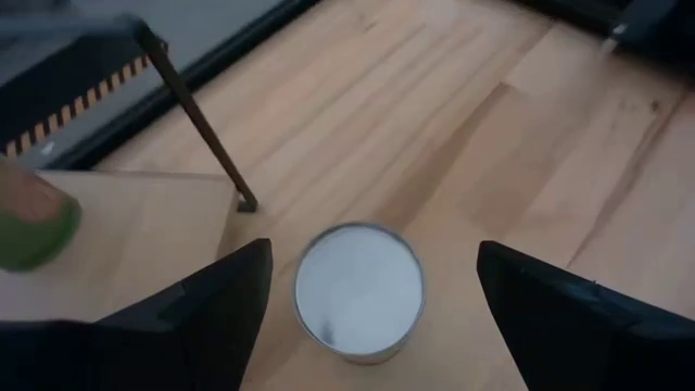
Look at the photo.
Q1. Left or right of the claw is the green can?
A1. I'm going with left.

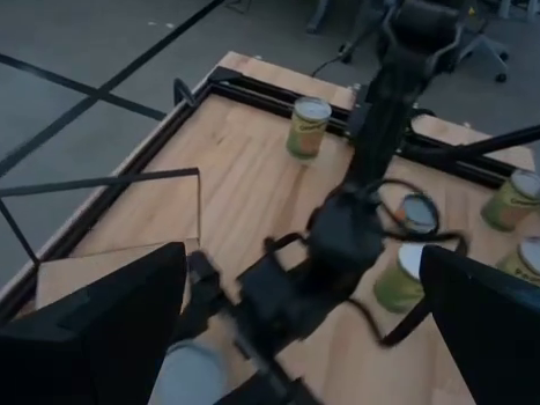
Q2. Left or right of the claw is the green-labelled can at x=397, y=288?
A2. I'm going with right.

